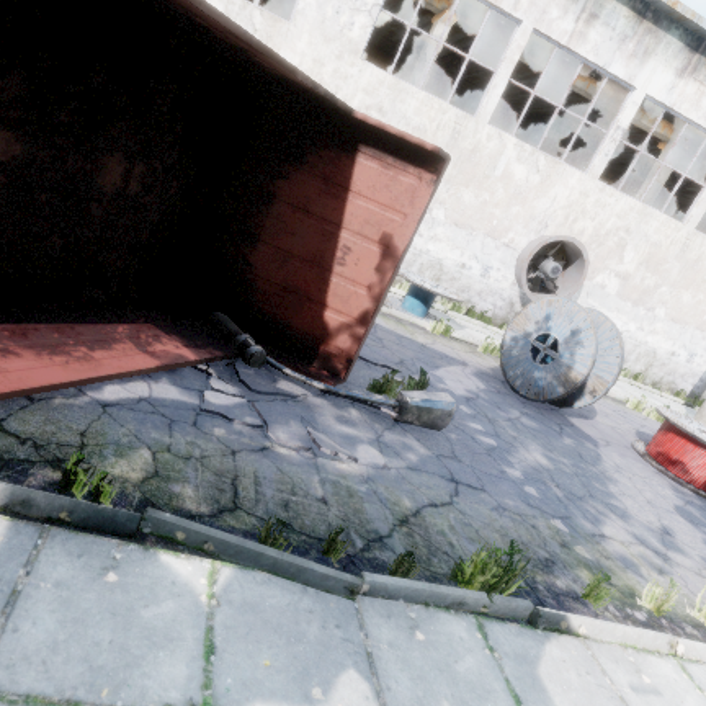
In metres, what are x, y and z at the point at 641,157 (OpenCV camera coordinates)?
(16.39, -11.19, 30.96)

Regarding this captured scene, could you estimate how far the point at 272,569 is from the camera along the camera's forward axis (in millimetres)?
3412

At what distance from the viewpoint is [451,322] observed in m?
15.3

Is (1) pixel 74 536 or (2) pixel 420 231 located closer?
(1) pixel 74 536

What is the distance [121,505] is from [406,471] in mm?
3053

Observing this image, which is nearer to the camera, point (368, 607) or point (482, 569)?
point (368, 607)

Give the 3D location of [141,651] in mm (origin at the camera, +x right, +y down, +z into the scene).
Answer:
(-1060, 1486, 2572)

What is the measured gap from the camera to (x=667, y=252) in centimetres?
1804

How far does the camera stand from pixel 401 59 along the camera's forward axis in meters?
30.6

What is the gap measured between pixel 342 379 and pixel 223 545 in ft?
12.2

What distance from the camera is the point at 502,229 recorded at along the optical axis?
16499 mm

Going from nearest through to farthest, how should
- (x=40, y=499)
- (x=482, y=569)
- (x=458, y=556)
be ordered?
(x=40, y=499) → (x=482, y=569) → (x=458, y=556)

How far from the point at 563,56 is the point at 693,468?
18.1 metres

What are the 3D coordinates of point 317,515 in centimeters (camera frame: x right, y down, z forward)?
(-29, 130, 422)

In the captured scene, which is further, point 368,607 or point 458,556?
point 458,556

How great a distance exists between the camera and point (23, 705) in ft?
7.00

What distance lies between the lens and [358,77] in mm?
13913

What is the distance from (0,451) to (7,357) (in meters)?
1.08

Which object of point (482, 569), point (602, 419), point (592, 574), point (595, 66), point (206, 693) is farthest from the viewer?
point (595, 66)

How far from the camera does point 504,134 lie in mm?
15359

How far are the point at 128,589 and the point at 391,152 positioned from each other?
514 cm

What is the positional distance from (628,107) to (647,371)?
9232 mm

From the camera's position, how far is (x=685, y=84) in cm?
1592
